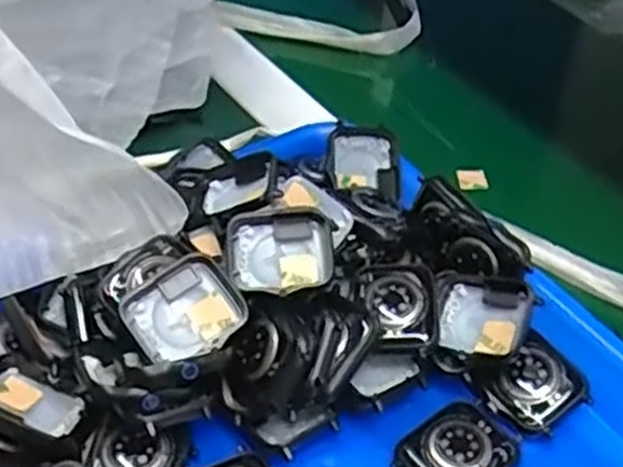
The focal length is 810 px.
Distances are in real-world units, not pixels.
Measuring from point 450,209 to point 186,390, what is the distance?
13.8cm

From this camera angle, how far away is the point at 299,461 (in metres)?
0.315

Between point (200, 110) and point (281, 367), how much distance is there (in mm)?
214

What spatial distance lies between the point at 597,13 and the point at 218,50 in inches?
19.74

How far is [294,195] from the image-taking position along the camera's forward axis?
14.28 inches

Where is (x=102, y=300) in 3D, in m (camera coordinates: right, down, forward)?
(-0.083, 0.026, 0.321)

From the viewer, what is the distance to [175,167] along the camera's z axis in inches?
15.54

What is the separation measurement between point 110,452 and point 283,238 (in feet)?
0.358

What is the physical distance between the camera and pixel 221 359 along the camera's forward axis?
306 mm

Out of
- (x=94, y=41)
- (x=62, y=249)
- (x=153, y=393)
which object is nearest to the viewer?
(x=153, y=393)

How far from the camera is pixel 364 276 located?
345mm

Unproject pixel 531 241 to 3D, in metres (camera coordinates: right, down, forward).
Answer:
(0.109, 0.004, 0.395)

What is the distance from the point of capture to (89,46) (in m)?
0.419

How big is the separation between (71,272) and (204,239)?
0.057m

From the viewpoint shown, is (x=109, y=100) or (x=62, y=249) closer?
(x=62, y=249)

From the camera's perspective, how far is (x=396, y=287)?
0.335 metres

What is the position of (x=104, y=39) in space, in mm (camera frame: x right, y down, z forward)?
(-104, -97, 414)

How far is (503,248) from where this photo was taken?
0.346 meters

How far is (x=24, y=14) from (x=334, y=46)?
22.8 cm

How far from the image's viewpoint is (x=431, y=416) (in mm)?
328

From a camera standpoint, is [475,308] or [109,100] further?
[109,100]

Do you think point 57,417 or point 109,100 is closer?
point 57,417

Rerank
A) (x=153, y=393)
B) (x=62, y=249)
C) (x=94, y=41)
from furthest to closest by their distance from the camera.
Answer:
(x=94, y=41), (x=62, y=249), (x=153, y=393)
